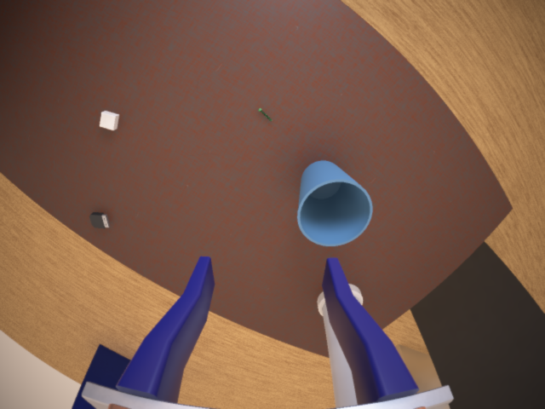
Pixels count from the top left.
Camera-to-block @ column 109, row 120 range? -> The z-distance from the camera to the block @ column 109, row 120 is 12.9 inches.
Guess how far the cup @ column 331, row 205 is from the lens. -> The cup @ column 331, row 205 has a depth from the camera of 15.0 inches.
Is the gap between the camera and the plug @ column 100, row 220 smaller than 30 inches? True or false? -> true
Which sits further from the lens, the surface at column 48, row 96 or the surface at column 51, row 254? -> Of the pair the surface at column 51, row 254 and the surface at column 48, row 96, the one farther out is the surface at column 51, row 254.
